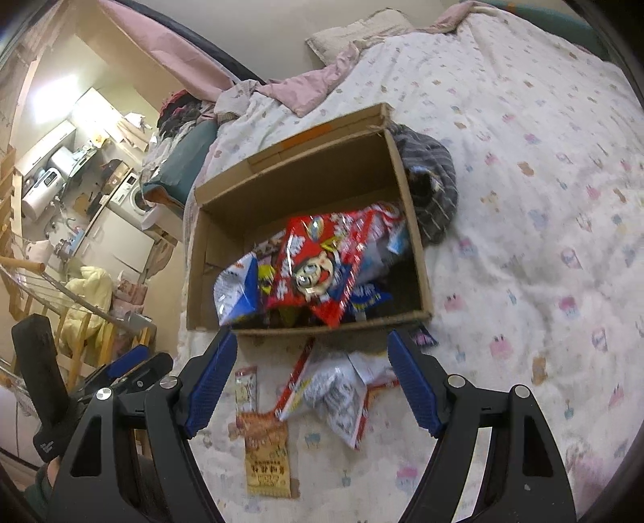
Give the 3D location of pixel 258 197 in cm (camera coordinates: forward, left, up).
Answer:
(32.5, 7.3, 9.6)

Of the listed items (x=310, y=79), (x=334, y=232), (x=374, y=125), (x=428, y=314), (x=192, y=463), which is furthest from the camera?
(x=310, y=79)

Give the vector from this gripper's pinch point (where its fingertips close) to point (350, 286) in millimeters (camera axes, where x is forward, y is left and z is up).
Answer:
(66, -30, 22)

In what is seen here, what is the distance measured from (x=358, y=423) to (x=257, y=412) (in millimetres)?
141

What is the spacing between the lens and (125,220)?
215.0 centimetres

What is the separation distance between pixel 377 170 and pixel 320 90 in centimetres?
62.6

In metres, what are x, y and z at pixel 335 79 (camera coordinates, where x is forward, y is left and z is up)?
(0.657, -0.080, 0.632)

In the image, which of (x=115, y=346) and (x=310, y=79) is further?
(x=115, y=346)

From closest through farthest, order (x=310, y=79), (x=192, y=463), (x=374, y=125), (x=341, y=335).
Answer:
(x=192, y=463), (x=341, y=335), (x=374, y=125), (x=310, y=79)

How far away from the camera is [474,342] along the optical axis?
18.6 cm

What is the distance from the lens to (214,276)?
345mm

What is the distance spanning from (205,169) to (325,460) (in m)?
0.647

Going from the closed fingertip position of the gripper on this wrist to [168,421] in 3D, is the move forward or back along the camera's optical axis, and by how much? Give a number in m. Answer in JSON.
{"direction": "back", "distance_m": 0.076}

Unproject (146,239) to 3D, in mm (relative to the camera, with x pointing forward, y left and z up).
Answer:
(2382, 1898, 324)

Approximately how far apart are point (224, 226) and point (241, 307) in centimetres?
16.3

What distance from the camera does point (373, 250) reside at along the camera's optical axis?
0.217 meters

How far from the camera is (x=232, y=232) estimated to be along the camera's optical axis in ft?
1.284

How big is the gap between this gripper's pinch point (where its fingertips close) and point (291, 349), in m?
0.181

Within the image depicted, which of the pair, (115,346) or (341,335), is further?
(115,346)

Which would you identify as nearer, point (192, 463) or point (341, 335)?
point (192, 463)

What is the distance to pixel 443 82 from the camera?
1.277 feet

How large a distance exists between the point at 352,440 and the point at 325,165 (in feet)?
0.911

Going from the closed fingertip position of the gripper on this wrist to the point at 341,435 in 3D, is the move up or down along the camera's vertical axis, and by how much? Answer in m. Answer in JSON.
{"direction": "down", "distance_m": 0.099}

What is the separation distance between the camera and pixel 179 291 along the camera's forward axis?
1.604 m

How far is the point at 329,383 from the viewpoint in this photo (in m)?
0.191

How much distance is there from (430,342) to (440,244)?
121 mm

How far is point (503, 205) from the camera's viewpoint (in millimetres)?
224
